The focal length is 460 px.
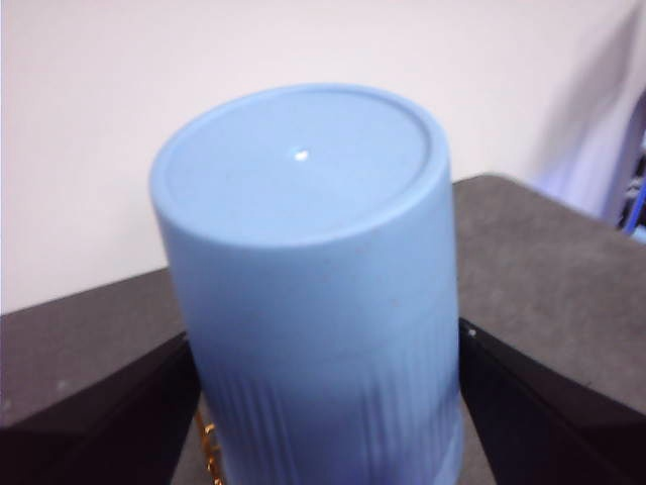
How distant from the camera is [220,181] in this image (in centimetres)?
8.4

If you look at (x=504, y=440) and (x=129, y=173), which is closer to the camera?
(x=504, y=440)

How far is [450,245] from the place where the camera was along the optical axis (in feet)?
0.30

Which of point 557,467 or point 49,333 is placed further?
point 49,333

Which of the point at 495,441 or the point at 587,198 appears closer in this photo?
the point at 495,441

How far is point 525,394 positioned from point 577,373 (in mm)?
615

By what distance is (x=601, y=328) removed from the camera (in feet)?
2.24

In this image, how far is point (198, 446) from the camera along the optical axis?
1.740ft

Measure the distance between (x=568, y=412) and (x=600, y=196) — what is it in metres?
1.49

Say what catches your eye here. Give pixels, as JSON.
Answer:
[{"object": "gold rack", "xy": [209, 445]}]

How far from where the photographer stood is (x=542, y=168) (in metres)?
1.16

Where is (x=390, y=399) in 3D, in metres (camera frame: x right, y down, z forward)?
(0.012, 0.031, 0.091)

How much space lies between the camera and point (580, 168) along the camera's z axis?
4.055 ft

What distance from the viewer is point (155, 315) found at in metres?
0.71

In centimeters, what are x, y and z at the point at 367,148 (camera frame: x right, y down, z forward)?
(0.7, -1.8, 8.8)

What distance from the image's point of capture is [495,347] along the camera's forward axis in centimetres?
11.1

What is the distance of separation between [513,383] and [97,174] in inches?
27.95

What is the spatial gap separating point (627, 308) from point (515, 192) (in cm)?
39.0
